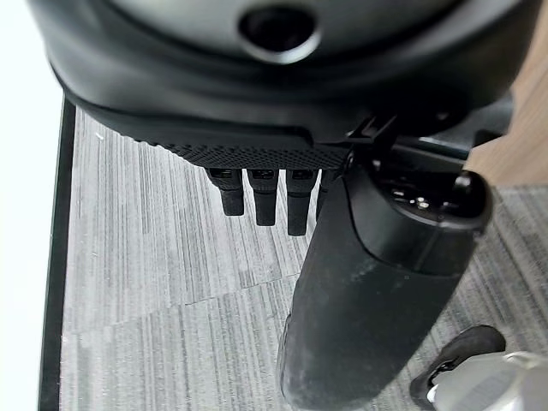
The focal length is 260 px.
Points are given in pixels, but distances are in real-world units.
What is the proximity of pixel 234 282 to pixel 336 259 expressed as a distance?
578mm

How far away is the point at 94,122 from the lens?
91.4 centimetres

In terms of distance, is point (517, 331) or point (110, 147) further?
point (110, 147)

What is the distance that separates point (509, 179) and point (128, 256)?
882 mm

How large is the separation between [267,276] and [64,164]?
79.2cm

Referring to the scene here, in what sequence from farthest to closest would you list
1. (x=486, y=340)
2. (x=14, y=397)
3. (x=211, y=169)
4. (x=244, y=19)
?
(x=14, y=397) → (x=486, y=340) → (x=211, y=169) → (x=244, y=19)

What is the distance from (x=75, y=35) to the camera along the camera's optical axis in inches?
1.62

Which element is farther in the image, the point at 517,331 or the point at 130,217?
the point at 130,217

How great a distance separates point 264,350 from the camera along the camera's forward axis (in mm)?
539

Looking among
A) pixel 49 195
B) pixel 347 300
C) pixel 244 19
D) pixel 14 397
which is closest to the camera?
pixel 244 19

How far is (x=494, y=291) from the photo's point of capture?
0.49 m

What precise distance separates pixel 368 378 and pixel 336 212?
0.160ft

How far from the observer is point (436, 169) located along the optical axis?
62mm

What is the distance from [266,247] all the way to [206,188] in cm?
24.8

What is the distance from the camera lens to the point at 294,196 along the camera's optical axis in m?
0.15

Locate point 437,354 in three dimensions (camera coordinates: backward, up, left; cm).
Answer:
(-47.6, -25.4, -27.7)

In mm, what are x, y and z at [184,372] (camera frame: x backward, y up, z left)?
(-557, -337, 217)

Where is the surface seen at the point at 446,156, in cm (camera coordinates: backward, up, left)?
(-6.0, 1.4, -3.7)

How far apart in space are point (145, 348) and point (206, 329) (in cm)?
15.2

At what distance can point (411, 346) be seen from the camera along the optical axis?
0.07 meters

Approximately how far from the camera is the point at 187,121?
0.182 ft

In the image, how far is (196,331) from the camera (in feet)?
1.91

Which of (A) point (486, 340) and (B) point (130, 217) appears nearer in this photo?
(A) point (486, 340)
